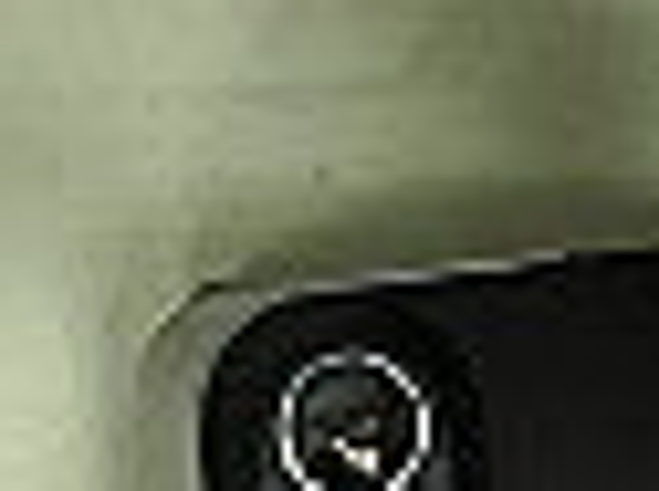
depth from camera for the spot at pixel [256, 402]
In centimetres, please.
Looks like 33.6 centimetres.

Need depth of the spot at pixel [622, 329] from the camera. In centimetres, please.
The camera is 36.9 centimetres from the spot at pixel [622, 329].

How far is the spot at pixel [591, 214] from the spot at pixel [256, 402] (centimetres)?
The distance is about 41.4 centimetres.

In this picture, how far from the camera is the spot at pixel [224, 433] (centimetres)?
33.4 centimetres from the camera.

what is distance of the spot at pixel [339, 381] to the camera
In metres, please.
Looks like 0.335 metres.

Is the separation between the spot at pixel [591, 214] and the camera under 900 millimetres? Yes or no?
Yes.

